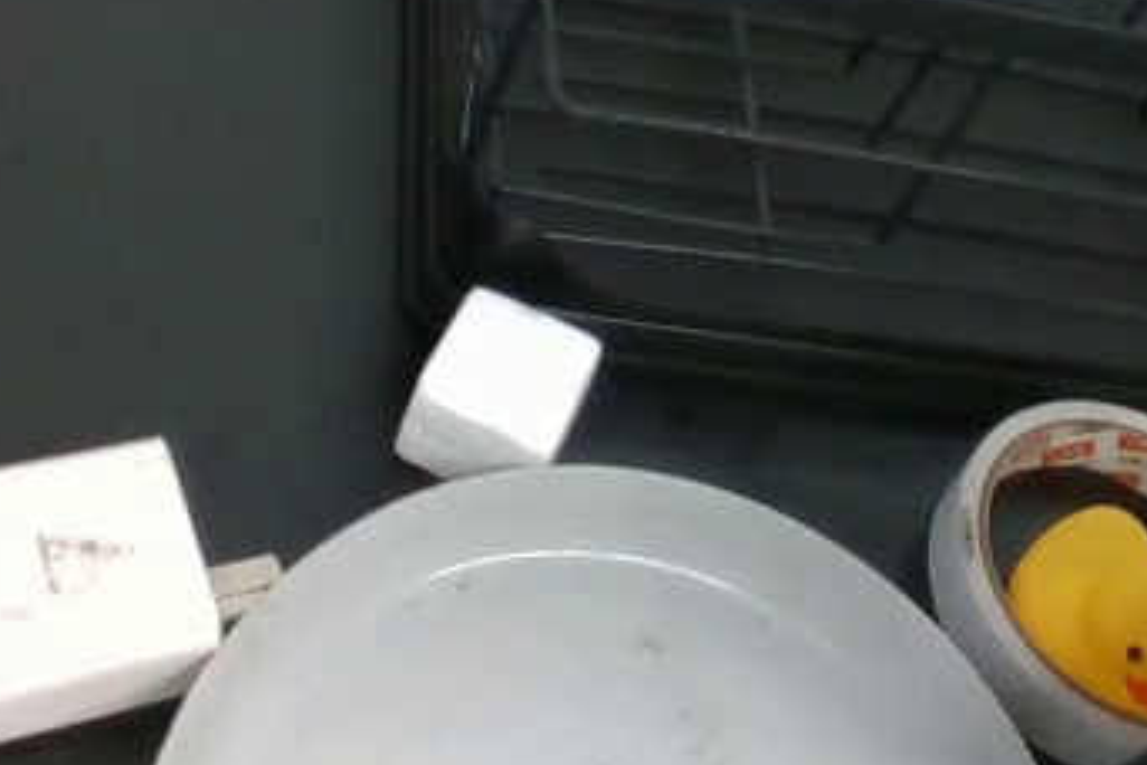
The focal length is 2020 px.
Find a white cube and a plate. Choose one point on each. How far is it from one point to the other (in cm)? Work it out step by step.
White cube: pixel (508, 374), depth ≈ 44.7 cm
Plate: pixel (612, 706), depth ≈ 43.4 cm
Offset in the image plane ≈ 7.4 cm
Depth offset = 44.7 − 43.4 = 1.3 cm
Total distance = √(offset in the image plane² + depth offset²) = √(7.4² + 1.3²) = 7.5 cm
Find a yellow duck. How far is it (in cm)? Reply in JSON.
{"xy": [1121, 615], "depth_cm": 46.9}
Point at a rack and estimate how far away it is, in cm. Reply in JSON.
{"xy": [987, 11], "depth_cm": 42.4}
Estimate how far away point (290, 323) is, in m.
0.481
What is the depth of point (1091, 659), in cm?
46.7
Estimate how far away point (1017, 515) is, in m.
0.516
